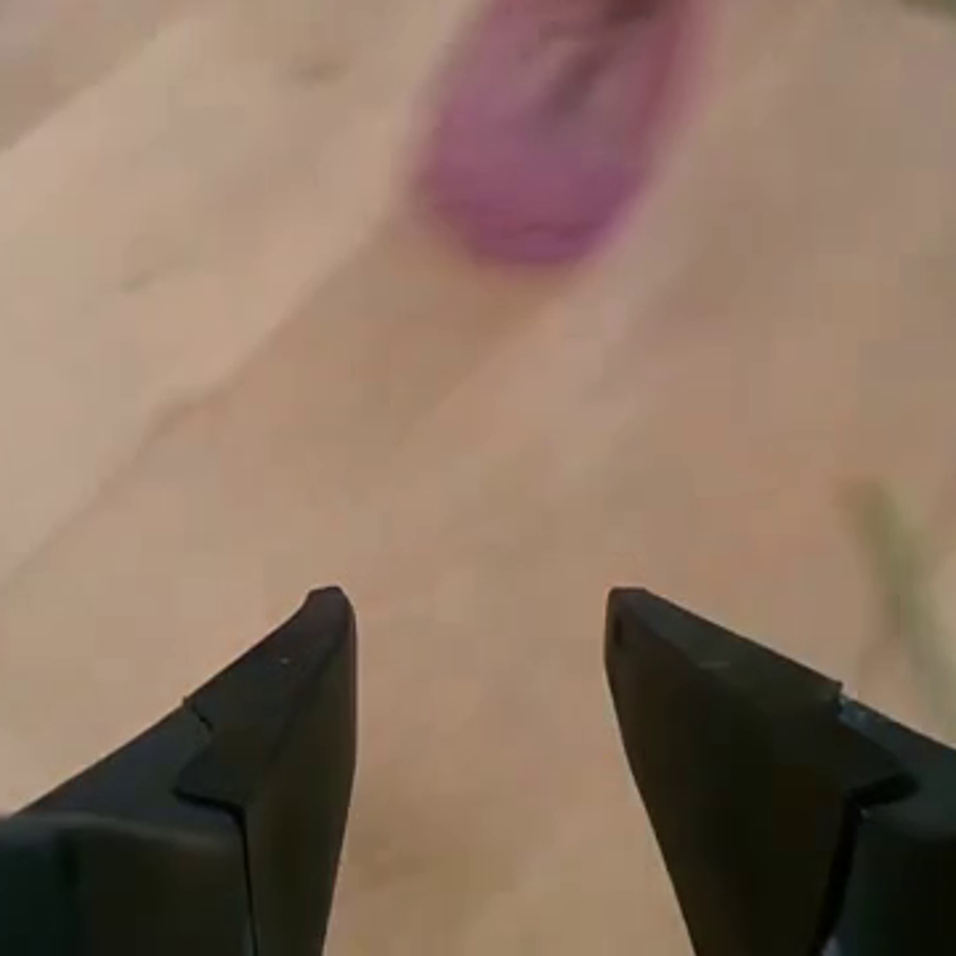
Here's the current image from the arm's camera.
What's the forward offset of the pink vase located at column 569, row 78 from the fingertips along the tool axis? Answer in a sentence. Answer: In the gripper's forward direction, the gap from the tips to the pink vase located at column 569, row 78 measures 22.2 cm.
Side of the pink vase located at column 569, row 78 with respect to the end effector: left or right? Answer in a sentence. Answer: The pink vase located at column 569, row 78 lies to the gripper's right.
